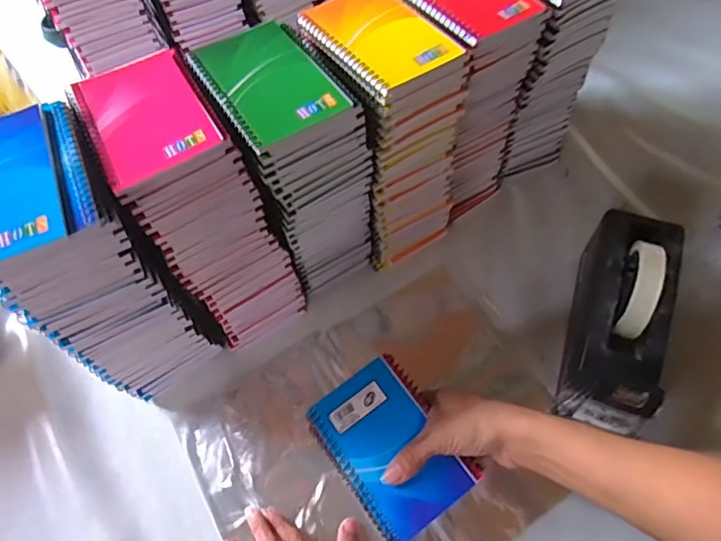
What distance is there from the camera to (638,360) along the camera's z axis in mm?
469

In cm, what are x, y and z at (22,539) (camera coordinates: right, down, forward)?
(-29.8, 23.6, 47.2)

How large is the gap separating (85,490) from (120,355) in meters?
0.14

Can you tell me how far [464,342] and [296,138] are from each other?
312 millimetres

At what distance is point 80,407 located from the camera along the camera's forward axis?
0.53 m

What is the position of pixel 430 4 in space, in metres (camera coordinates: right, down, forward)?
(0.061, -0.232, 0.449)

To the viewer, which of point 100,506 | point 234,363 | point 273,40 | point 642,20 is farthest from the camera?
point 642,20

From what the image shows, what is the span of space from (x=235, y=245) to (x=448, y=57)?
0.24 metres

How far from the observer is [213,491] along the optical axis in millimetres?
493

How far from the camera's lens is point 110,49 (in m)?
0.58

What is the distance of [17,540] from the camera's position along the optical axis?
18.56 inches

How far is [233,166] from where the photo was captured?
15.45 inches

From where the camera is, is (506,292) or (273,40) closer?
(273,40)

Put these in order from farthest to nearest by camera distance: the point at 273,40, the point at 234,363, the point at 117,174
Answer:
the point at 234,363
the point at 273,40
the point at 117,174

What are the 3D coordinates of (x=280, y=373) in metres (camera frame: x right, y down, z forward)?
(-0.082, 0.105, 0.544)

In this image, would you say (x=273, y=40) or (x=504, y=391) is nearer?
(x=273, y=40)

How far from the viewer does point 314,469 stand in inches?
19.75

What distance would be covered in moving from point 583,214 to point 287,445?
1.442 feet

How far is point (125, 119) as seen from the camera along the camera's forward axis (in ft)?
1.26

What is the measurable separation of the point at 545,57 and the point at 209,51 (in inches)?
12.32

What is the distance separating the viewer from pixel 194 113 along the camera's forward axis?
382 millimetres

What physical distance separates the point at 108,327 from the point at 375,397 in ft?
0.76

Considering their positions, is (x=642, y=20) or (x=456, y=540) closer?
(x=456, y=540)
